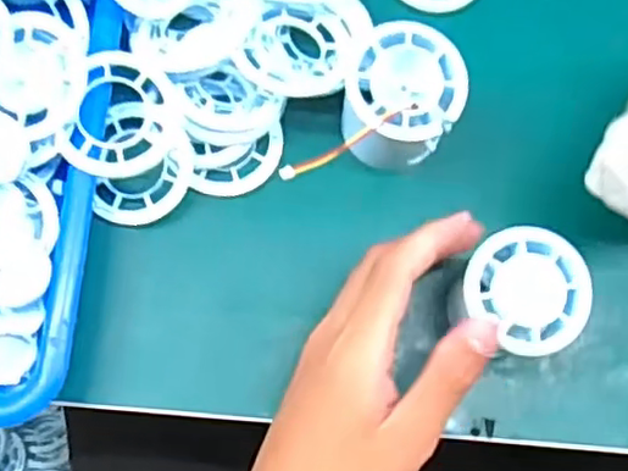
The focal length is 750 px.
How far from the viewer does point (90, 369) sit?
1.183ft

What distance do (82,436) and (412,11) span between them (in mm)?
404

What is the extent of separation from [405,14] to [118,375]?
237 millimetres

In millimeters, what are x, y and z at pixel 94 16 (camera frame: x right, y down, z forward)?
(-100, -100, 377)

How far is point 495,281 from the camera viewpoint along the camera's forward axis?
33.0 centimetres

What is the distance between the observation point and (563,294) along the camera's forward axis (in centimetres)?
32.6

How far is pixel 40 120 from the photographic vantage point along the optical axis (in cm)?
35.6

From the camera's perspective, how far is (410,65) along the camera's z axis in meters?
0.357

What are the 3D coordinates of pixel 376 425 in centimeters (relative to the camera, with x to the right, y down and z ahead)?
(2.6, 7.7, 29.2)

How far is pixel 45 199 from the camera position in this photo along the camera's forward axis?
0.365 metres

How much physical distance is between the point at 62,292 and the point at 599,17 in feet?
1.031

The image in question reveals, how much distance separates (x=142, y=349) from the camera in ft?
1.202

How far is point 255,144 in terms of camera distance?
1.272ft

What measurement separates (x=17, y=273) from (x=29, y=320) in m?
0.021

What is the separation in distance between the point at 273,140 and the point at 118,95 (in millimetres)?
75

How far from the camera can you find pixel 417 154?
0.386 m

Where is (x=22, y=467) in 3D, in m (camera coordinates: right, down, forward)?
(-0.277, 0.226, 0.725)

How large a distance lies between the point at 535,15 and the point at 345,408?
250 mm
